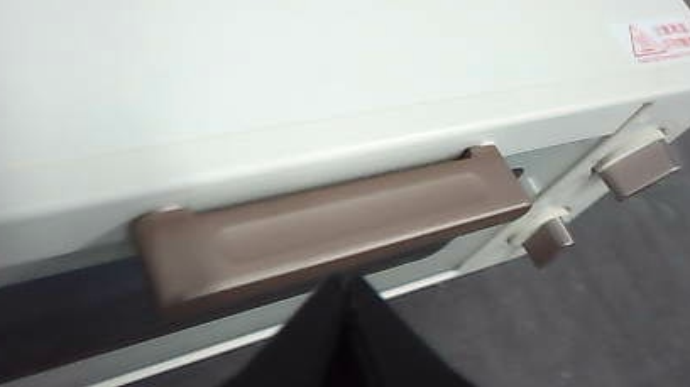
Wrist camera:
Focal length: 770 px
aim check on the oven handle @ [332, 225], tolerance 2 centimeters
No
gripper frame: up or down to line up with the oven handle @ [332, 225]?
Down
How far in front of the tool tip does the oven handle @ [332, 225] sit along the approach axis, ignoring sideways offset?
10 centimeters
